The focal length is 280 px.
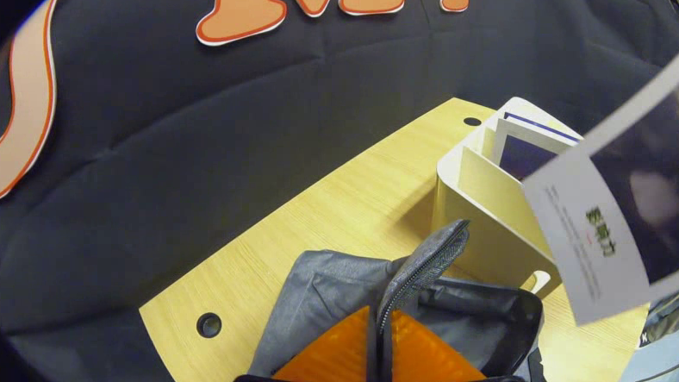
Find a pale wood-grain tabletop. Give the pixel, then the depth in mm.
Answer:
[339,213], 553 mm

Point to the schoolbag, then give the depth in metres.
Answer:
(330, 290), 0.388 metres

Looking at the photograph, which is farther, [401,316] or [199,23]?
[199,23]

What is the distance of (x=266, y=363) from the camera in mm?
310

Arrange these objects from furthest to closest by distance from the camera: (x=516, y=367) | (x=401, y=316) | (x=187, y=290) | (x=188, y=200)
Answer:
(x=187, y=290) > (x=188, y=200) > (x=516, y=367) > (x=401, y=316)

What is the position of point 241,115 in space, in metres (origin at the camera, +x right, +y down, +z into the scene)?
(-0.148, -0.128, 0.380)

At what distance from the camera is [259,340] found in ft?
1.218

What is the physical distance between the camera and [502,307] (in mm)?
309

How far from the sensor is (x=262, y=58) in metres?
0.335

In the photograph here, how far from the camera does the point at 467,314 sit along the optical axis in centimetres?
32.8

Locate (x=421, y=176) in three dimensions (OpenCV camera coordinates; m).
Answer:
(0.185, -0.039, 0.602)

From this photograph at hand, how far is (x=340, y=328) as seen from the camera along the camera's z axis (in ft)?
0.368

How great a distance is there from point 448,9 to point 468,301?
0.728 meters

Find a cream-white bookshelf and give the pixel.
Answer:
(481, 203)

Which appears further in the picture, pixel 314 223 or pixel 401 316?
pixel 314 223

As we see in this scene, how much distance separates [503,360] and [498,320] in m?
0.073

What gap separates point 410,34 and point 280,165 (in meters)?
0.423

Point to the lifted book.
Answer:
(653, 187)

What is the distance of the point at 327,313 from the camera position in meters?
0.362

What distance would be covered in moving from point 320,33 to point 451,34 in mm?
449

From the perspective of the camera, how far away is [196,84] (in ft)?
0.970
